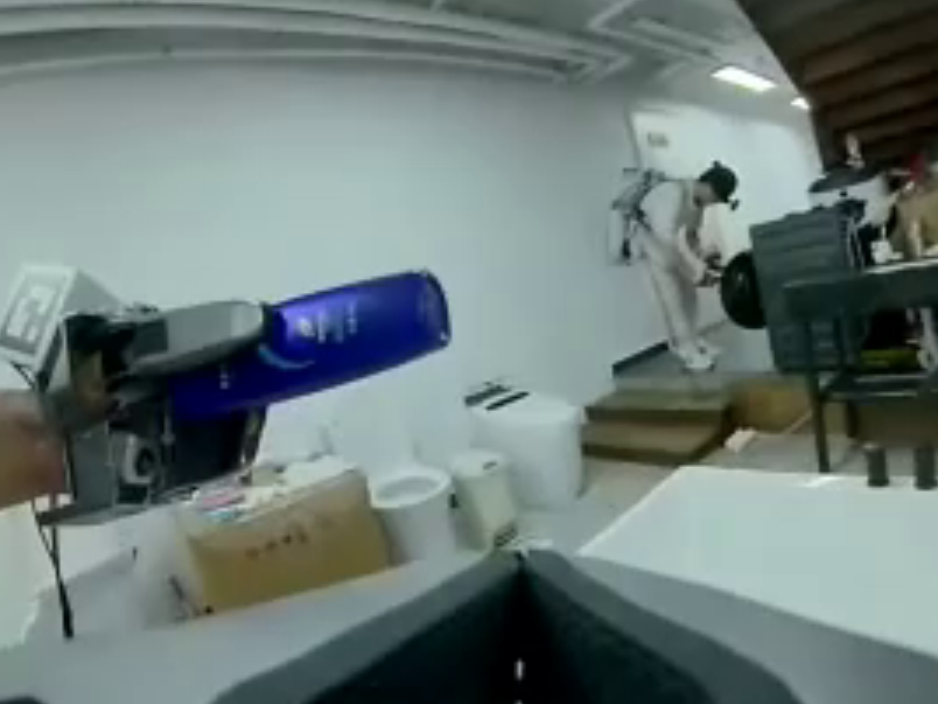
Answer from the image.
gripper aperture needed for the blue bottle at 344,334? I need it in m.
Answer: 0.050m
